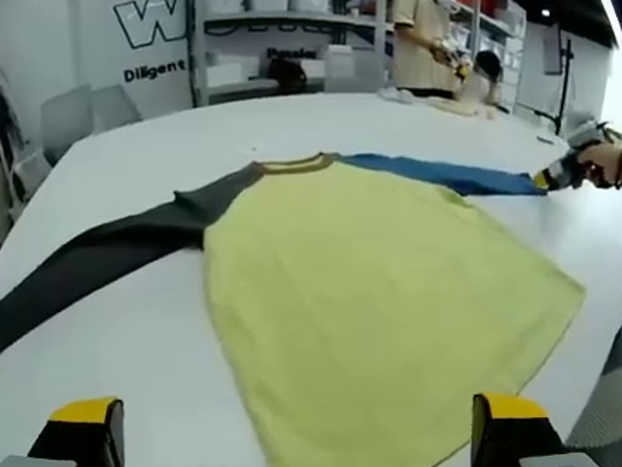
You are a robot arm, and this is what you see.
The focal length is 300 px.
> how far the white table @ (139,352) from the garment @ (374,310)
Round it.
18 centimetres.
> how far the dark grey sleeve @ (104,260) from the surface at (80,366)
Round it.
13 centimetres.
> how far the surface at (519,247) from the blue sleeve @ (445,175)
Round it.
18 centimetres.
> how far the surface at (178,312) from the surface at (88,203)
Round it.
32 centimetres.
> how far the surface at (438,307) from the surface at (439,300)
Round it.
1 centimetre.
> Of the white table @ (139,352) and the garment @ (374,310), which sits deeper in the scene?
The garment.
